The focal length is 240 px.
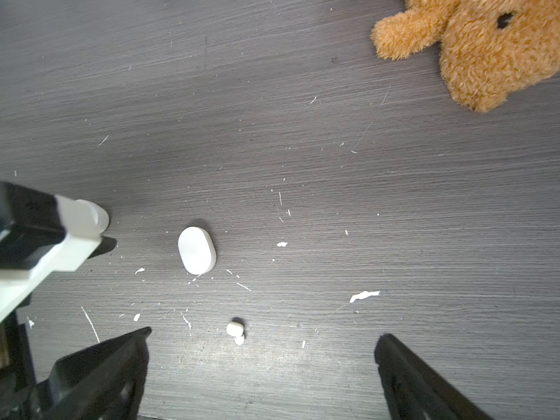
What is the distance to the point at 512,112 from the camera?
0.29 metres

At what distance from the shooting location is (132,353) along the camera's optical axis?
79 millimetres

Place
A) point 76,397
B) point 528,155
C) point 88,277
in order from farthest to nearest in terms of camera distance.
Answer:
point 88,277, point 528,155, point 76,397

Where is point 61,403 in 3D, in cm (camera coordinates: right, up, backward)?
(-5.9, -4.9, -5.8)

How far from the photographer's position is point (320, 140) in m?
0.32

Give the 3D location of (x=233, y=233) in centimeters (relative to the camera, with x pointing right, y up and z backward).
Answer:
(-6.5, -3.1, -31.9)

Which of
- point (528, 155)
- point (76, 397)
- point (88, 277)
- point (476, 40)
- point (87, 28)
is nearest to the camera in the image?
point (76, 397)

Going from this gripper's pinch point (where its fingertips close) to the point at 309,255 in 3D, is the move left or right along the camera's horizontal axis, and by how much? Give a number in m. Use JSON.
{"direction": "right", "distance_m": 0.044}

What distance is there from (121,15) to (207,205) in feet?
1.24

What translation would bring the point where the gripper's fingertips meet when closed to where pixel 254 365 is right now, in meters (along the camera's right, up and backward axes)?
(-0.025, -0.130, -0.196)

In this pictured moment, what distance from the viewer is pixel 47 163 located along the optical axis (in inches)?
15.10

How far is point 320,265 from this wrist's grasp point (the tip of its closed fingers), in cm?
21.2

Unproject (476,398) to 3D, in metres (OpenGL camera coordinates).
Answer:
(0.203, -0.183, -0.256)

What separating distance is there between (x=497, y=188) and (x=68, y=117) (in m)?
0.64

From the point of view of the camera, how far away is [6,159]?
399mm

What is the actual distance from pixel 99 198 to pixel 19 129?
0.24 m

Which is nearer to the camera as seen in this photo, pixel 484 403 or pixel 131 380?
pixel 131 380

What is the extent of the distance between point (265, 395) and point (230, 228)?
19.7 cm

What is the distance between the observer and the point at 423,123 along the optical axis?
0.31 metres

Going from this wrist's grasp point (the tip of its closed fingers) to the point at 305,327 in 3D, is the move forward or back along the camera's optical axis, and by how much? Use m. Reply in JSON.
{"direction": "forward", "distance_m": 0.195}

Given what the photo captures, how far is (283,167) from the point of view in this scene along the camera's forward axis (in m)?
0.32

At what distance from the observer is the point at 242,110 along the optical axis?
34.6 cm

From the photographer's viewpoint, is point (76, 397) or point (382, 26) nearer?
point (76, 397)

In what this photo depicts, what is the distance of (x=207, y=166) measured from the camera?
1.114ft

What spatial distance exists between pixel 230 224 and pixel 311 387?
21.0cm

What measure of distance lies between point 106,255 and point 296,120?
33.8 cm

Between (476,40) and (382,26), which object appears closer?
(476,40)
